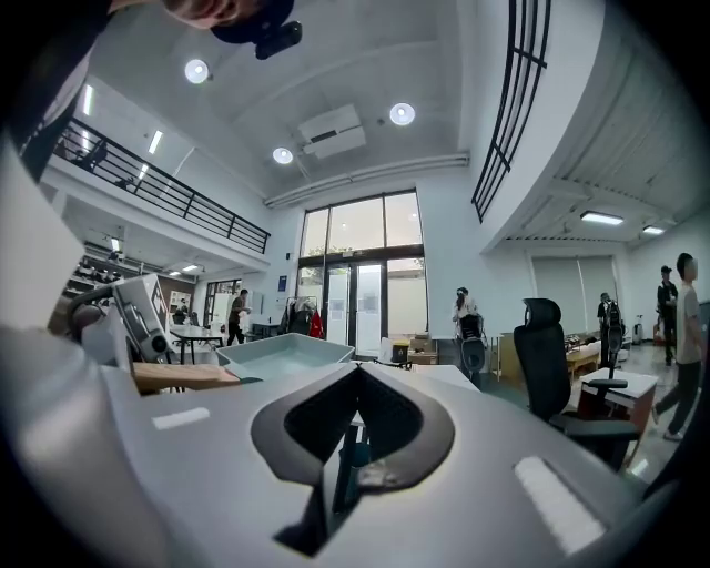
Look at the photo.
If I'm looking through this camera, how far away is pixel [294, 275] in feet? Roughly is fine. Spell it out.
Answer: fourteen feet
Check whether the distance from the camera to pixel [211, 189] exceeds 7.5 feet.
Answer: yes
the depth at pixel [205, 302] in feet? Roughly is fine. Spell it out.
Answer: sixteen feet
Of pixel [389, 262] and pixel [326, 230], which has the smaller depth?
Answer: pixel [389, 262]
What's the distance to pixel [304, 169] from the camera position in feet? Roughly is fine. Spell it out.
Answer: thirteen feet
